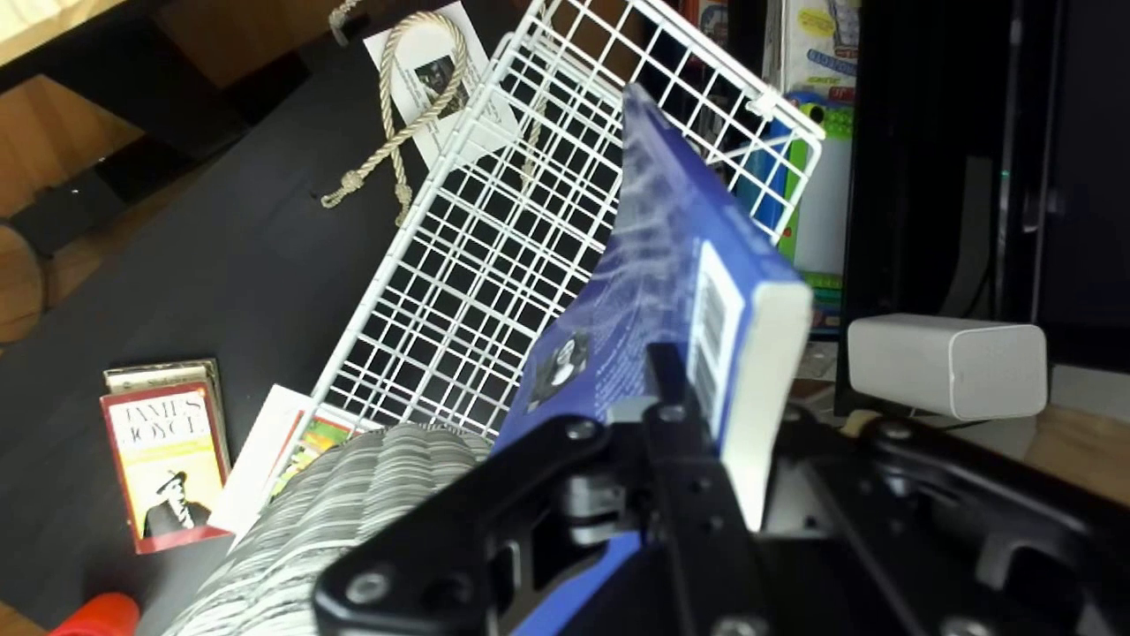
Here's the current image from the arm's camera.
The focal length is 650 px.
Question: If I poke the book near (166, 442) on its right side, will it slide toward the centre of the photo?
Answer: No

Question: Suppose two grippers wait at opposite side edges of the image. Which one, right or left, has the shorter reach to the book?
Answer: Left

